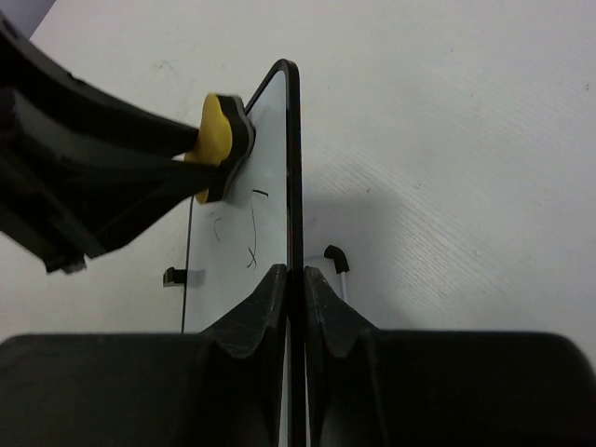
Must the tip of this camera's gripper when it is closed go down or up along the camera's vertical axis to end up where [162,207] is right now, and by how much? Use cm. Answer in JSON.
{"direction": "up", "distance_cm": 2.7}

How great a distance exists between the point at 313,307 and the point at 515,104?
0.25 meters

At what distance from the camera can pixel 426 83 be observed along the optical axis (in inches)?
11.65

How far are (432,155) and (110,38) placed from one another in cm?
44.9

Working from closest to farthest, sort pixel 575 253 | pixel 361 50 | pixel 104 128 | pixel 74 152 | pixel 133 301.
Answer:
1. pixel 74 152
2. pixel 104 128
3. pixel 575 253
4. pixel 361 50
5. pixel 133 301

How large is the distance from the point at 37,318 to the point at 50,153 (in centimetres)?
39.3

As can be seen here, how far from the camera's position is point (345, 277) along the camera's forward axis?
0.29m

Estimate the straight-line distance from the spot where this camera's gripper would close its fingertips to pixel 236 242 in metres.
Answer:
0.07

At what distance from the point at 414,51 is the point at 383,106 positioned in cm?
5.3

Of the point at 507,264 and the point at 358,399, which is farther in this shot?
the point at 507,264

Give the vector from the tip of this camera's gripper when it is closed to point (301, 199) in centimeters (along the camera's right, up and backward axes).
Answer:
(0.5, 2.8, -0.3)

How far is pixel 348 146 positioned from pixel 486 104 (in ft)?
0.36

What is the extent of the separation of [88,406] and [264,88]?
0.19 meters

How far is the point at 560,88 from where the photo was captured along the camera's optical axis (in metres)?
0.26

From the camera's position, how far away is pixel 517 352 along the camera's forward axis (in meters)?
0.03

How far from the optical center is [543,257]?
0.24 metres

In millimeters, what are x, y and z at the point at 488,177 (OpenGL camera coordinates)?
(139, 32, -263)

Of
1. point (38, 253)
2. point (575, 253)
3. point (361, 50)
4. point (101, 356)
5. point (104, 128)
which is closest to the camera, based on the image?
point (101, 356)

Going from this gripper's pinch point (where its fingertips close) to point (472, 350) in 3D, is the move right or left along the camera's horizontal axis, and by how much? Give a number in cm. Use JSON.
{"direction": "right", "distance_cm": 1.9}

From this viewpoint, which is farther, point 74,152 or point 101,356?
point 74,152

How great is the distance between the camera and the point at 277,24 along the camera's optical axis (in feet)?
1.22

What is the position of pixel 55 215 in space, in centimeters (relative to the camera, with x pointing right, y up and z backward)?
(-10.3, 0.3, -15.5)

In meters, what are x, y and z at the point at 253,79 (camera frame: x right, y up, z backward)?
(-0.043, 0.144, -0.369)

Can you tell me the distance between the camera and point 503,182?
25.8cm

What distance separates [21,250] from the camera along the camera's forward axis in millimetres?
470

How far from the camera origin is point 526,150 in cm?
25.6

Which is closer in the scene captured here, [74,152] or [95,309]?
[74,152]
